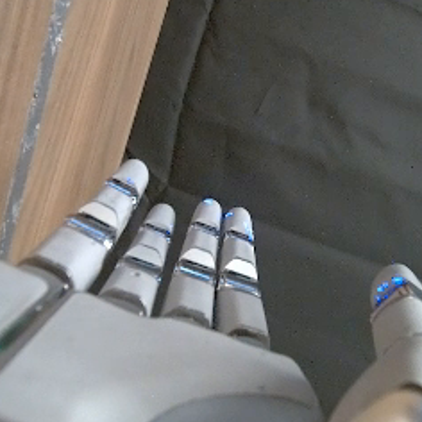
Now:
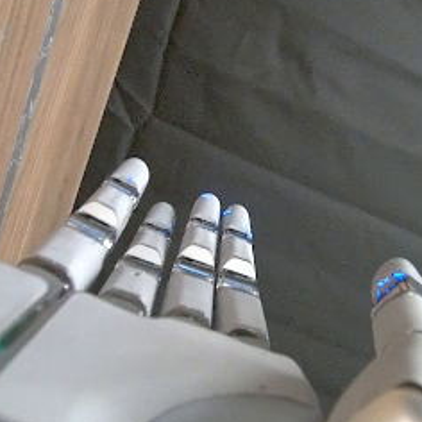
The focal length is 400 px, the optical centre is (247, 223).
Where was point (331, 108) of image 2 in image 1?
[371, 163]
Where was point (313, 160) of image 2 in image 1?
[353, 222]
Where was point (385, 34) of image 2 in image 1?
out of view
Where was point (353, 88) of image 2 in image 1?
[394, 139]
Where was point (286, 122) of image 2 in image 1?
[320, 182]
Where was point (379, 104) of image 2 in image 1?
out of view
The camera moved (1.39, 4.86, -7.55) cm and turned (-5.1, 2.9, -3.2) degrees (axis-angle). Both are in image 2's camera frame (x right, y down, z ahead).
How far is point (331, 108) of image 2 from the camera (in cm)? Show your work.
Match in image 1: (371, 163)
Lens distortion: small, but non-square pixels can throw off triangulation
Depth ≈ 59.4 cm
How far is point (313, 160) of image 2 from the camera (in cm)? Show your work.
Match in image 1: (353, 222)
Lens distortion: small, but non-square pixels can throw off triangulation
Depth ≈ 61.4 cm
